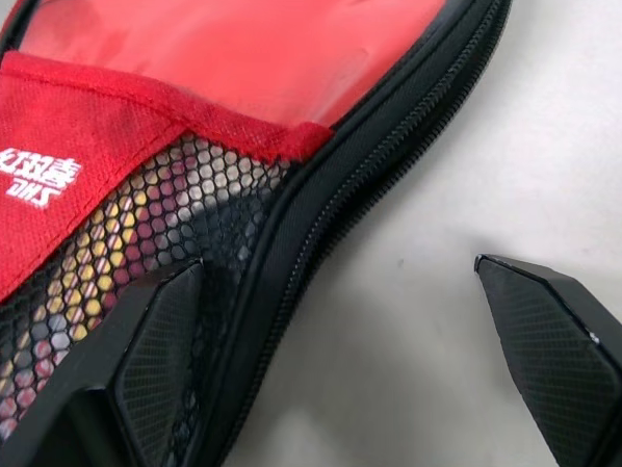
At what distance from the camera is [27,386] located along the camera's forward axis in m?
0.091

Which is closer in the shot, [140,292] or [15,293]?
[140,292]

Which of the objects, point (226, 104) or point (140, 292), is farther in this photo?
point (226, 104)

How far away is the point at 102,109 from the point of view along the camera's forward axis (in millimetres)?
121

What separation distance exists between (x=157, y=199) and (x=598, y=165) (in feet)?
0.414

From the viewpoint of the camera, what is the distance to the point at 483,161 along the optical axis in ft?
0.407

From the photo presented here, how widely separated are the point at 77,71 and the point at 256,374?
0.113m

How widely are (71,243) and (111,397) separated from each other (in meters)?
0.064

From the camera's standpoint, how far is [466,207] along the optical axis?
12.1 cm

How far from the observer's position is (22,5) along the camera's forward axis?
164 mm

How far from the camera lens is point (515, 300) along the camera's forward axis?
89mm

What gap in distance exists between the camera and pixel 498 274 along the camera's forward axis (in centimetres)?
9.6

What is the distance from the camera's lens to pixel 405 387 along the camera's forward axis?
0.355 feet

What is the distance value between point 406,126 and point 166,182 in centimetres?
6.6

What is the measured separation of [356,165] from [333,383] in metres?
0.057

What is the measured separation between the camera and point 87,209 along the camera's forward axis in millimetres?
110

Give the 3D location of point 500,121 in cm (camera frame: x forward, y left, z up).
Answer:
(12.7, -5.8, 3.5)

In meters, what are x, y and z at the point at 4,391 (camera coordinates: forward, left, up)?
(0.093, 0.072, -0.037)

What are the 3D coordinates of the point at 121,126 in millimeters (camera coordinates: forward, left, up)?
(118, 56, 31)
